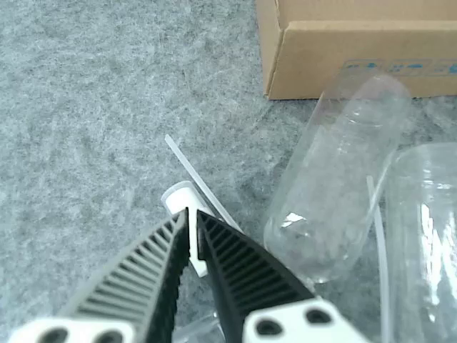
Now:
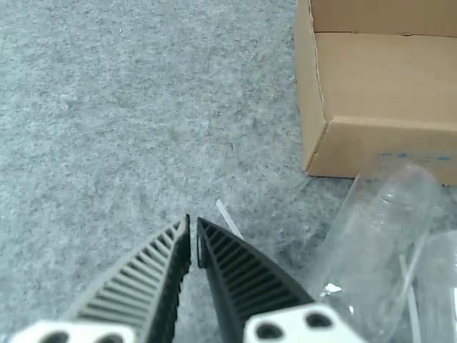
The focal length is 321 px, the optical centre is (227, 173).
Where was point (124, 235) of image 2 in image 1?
[69, 184]
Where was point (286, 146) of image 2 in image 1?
[245, 69]
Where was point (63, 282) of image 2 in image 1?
[7, 241]
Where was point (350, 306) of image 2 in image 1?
[317, 233]
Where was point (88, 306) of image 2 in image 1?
on the gripper
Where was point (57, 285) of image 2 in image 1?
[1, 245]
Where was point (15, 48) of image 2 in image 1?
out of view
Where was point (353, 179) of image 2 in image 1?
[317, 99]
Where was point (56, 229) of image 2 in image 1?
out of view
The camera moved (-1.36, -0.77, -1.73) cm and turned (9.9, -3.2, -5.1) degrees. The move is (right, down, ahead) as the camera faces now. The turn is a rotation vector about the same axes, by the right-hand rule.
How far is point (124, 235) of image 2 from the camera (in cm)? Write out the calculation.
Match in image 1: (69, 184)
Lens distortion: small
Corrected for the turn = (69, 184) rotated by (-9.9, 3.2, 5.1) degrees = (85, 226)
Shift in x = 85 - 124 = -39 px
Pixels from centre = 85 - 227 = -142 px
Depth = (focal length * move right - pixels from centre * move ahead) / shift = (321 * (-1.36) - (-142) * (-1.73)) / (-39) = (-436.56 - 245.66) / (-39) = -682.22 / (-39) = 17.5 cm
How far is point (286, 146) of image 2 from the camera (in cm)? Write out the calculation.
Match in image 1: (245, 69)
Lens distortion: small
Corrected for the turn = (245, 69) rotated by (-9.9, 3.2, 5.1) degrees = (268, 130)
Shift in x = 268 - 286 = -18 px
Pixels from centre = 268 - 227 = 41 px
Depth = (focal length * move right - pixels from centre * move ahead) / shift = (321 * (-1.36) - 41 * (-1.73)) / (-18) = (-436.56 - (-70.93)) / (-18) = -365.63 / (-18) = 20.3 cm
